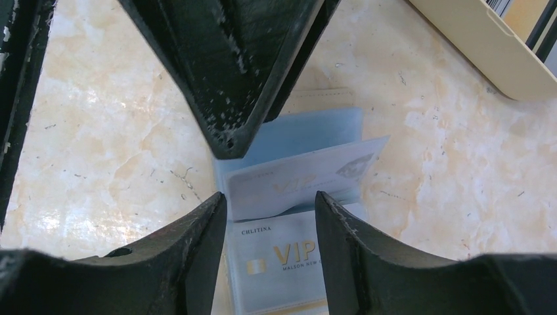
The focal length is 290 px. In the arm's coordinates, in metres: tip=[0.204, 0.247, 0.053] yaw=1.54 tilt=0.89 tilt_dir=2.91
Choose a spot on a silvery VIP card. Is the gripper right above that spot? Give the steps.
Silvery VIP card: at (273, 251)
Going straight down, the gripper lands at: (267, 196)
Gap right in the picture ≈ 0.008 m
Gap up in the picture ≈ -0.037 m
Picture right, in the arm's axes = (cos(yaw), sin(yaw)) = (cos(1.54), sin(1.54)) = (0.031, 1.000)
Picture up, in the arm's axes = (-sin(yaw), cos(yaw)) = (-1.000, 0.031)
Move = gap right × picture right + gap up × picture up = 0.008 × (0.031, 1.000) + (-0.037) × (-1.000, 0.031) = (0.037, 0.007) m
New position = tip + move = (0.204, 0.247) + (0.037, 0.007) = (0.241, 0.254) m
Length of the move = √(0.037² + 0.007²) = 0.038 m
Lined up (within 0.02 m)? 0.038 ≥ 0.02, so no
